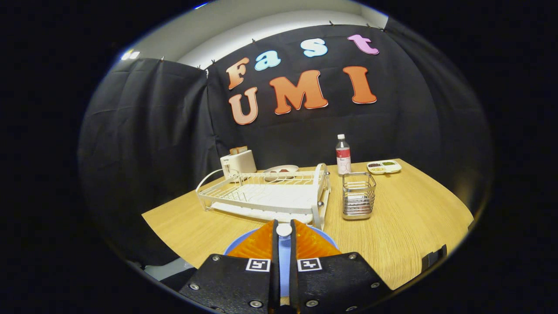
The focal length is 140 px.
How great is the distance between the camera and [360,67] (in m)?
0.588

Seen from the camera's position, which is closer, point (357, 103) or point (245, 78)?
point (357, 103)

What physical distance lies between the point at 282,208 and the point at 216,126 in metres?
1.138

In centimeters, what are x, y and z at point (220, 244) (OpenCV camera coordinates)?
(-13.6, 20.5, 23.9)

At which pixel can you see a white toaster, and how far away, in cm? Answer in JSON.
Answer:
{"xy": [237, 162], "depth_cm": 69.4}

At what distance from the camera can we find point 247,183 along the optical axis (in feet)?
2.214

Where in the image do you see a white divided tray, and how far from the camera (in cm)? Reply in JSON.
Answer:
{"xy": [384, 166], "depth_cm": 51.1}

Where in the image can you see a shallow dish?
(280, 169)

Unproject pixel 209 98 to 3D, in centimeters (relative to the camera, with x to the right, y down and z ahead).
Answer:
(-68.6, -68.8, 108.7)

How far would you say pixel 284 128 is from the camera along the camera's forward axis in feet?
2.924

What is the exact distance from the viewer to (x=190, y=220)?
34.9 centimetres

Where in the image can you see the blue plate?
(284,257)

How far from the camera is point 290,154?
3.023 ft

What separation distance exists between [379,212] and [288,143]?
2.374ft

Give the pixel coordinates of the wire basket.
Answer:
(358, 195)

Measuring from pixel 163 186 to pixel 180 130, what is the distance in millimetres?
526

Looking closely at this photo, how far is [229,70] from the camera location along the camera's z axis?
3.088 ft

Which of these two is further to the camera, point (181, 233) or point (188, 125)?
point (188, 125)

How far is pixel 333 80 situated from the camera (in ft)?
2.257

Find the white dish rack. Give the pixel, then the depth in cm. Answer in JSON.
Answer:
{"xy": [266, 194], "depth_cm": 48.7}

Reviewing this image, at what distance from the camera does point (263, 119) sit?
36.66 inches

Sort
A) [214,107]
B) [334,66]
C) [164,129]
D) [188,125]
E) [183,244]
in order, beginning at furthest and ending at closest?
[214,107]
[188,125]
[164,129]
[334,66]
[183,244]

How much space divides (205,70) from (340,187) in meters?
1.692
